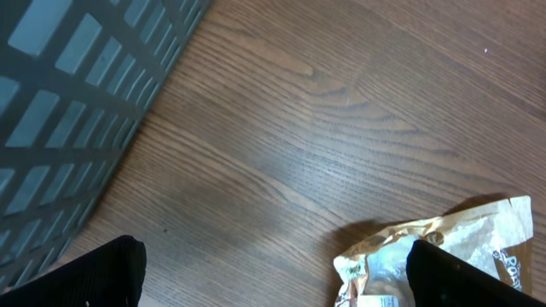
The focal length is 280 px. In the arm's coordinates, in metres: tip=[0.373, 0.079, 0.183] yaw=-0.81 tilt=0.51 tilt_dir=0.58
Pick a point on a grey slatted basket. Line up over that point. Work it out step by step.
Grey slatted basket: pixel (90, 105)
Where the gripper would land: (253, 196)
Gap right in the image ≈ -0.098 m
Gap up in the image ≈ 0.063 m
Image right, in the arm's axes = (cos(yaw), sin(yaw)) = (cos(-0.81), sin(-0.81)) = (0.689, -0.724)
Image up, in the arm's axes = (-sin(yaw), cos(yaw)) = (0.724, 0.689)
Move = gap right * image right + gap up * image up = -0.098 * (0.689, -0.724) + 0.063 * (0.724, 0.689) = (-0.022, 0.114) m
New position = tip + move = (0.373, 0.079) + (-0.022, 0.114) = (0.351, 0.193) m
Distance to move = sqrt((-0.022)^2 + 0.114^2) = 0.116 m
Already lined up (within 0.02 m)? 0.116 >= 0.02, so no
